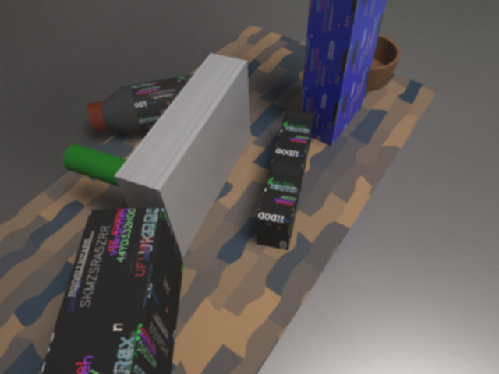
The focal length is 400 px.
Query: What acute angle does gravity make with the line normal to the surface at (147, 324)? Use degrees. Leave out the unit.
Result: 89
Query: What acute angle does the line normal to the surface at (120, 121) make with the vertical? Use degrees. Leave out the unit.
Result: 77
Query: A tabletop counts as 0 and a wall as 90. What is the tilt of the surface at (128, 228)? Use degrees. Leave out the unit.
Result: 0
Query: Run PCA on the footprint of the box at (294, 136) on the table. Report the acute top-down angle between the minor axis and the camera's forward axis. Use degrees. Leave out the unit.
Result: 76
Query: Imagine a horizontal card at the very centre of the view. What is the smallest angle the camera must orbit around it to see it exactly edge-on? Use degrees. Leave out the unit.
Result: 52
